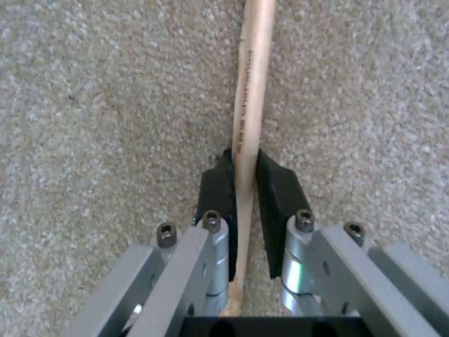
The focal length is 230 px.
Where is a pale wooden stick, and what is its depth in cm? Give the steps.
Pixel: (248, 107)
Endpoints: (231, 155), (257, 158)
Size in pixels = sqrt((257 - 231)**2 + (158 - 155)**2) = 26 px
Real size ~ 1.3 cm
Depth = focal length * real size / size in pixels = 230 * 1.3 / 26 = 11.5 cm
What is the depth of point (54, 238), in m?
0.134
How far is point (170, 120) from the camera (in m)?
0.125
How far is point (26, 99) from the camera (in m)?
0.126
